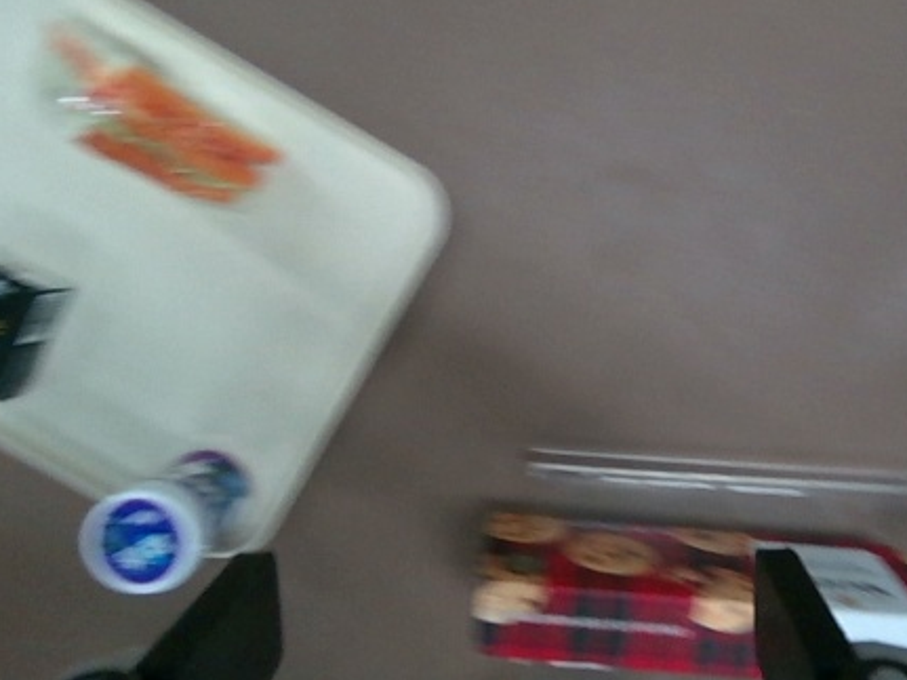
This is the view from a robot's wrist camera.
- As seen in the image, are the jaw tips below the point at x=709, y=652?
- Nope.
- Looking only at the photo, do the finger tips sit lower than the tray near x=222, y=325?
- Yep.
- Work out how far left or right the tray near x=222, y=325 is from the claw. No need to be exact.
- Left by 8in.
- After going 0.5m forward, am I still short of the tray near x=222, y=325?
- Nope.
